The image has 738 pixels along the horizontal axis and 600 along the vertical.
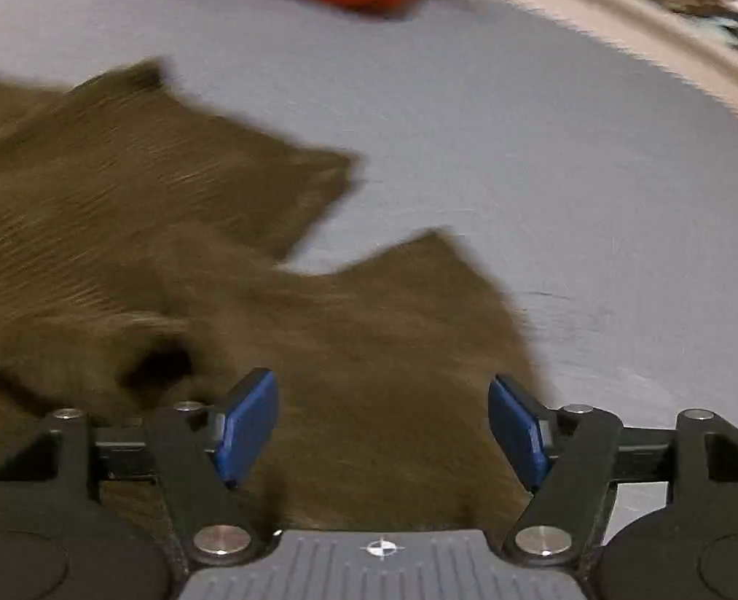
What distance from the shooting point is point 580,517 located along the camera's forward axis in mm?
63

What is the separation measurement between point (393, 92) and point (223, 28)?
0.243m

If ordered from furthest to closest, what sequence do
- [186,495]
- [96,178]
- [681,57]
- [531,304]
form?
1. [681,57]
2. [531,304]
3. [96,178]
4. [186,495]

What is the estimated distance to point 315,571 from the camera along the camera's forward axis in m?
0.055

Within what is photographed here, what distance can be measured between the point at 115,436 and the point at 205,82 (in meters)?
0.488

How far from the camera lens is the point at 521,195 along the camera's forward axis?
1.566 feet

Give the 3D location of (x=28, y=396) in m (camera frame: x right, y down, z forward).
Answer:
(-0.136, 0.041, 0.186)

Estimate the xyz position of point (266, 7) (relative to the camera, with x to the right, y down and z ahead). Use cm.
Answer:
(-15.5, -42.5, 70.7)

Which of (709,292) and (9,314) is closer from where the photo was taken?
(9,314)

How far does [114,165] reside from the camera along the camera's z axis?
295 mm

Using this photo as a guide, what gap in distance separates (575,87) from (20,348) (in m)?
0.828

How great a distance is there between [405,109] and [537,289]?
268 millimetres

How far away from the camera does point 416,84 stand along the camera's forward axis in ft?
1.999

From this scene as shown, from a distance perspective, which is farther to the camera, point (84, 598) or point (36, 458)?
point (36, 458)

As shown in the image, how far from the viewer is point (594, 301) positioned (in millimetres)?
392

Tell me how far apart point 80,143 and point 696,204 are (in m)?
0.650

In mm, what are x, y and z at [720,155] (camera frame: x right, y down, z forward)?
(596, -234, 762)

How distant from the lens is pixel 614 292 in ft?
1.327

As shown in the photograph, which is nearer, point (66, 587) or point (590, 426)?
point (66, 587)

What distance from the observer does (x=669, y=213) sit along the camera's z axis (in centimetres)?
53.6

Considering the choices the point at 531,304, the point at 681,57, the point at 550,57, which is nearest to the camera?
the point at 531,304

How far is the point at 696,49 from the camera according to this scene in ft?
3.456

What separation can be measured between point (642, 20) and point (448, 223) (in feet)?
3.496
